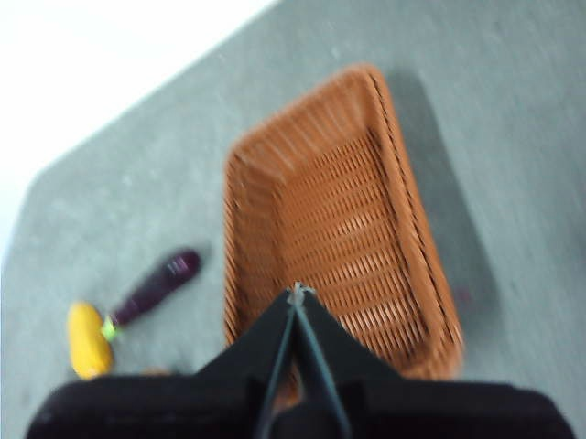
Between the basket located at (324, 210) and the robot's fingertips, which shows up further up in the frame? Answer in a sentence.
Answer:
The basket located at (324, 210) is further up in the frame.
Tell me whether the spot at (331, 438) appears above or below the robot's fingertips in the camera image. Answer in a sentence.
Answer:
In the camera image, the spot at (331, 438) is below the robot's fingertips.
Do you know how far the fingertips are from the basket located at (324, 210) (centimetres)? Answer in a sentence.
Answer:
The basket is located 28.8 centimetres from the end effector's fingertips.
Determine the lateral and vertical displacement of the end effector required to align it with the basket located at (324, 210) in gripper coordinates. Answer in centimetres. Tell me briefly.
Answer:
Shift 2.4 centimetres right and 6.9 centimetres down.
